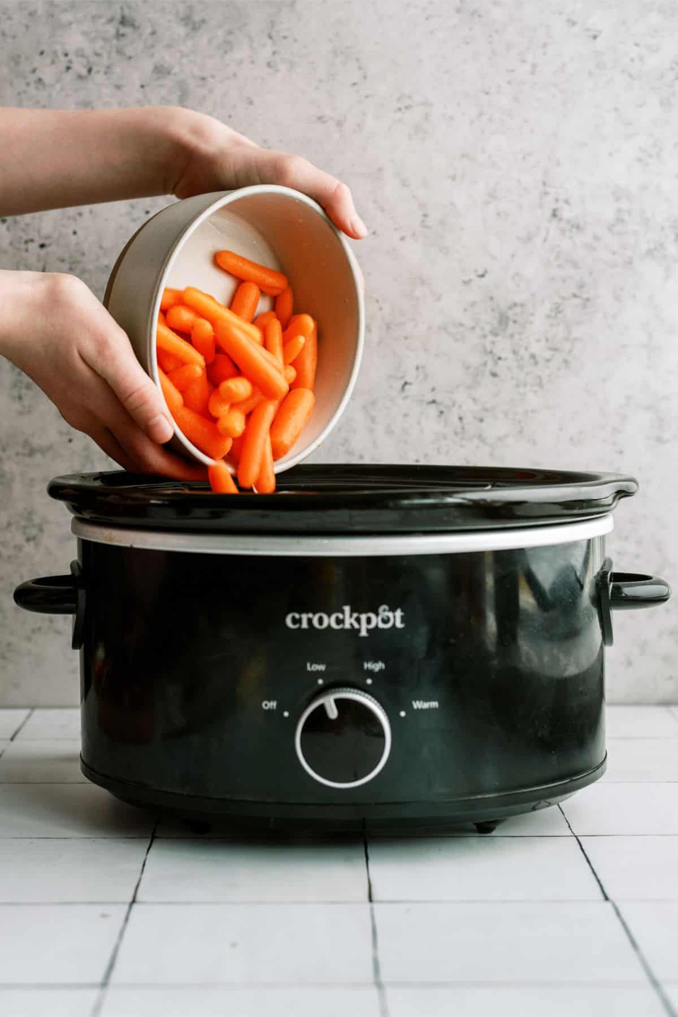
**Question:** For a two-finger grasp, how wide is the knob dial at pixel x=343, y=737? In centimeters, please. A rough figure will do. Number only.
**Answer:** 6

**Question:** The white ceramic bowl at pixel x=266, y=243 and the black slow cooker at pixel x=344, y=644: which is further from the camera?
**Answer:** white ceramic bowl

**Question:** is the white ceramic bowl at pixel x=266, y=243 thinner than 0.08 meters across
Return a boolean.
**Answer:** False

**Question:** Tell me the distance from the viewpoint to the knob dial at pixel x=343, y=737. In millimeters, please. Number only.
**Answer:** 1008

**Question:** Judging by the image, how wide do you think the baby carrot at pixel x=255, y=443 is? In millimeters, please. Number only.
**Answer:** 15

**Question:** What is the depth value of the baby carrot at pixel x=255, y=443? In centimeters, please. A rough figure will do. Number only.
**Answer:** 116

